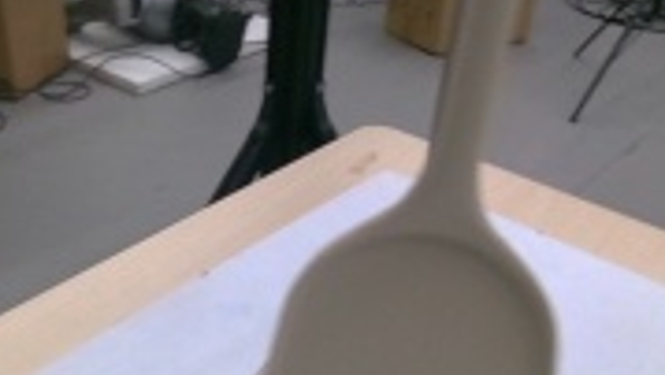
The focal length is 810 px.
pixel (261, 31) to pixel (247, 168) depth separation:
3.9 feet
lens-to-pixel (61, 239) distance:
5.2 feet
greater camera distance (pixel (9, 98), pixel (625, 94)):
pixel (625, 94)
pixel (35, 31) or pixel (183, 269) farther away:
pixel (35, 31)
